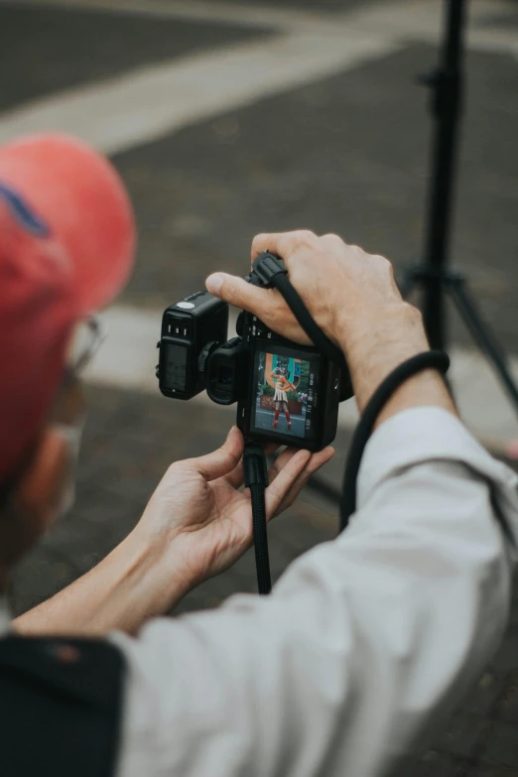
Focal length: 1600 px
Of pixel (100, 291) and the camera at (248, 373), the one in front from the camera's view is pixel (100, 291).
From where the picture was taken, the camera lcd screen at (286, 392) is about 1335mm away.
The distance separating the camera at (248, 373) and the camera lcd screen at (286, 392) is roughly 36mm.
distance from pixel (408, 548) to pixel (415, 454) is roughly 66mm
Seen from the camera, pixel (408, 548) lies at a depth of 1002mm.
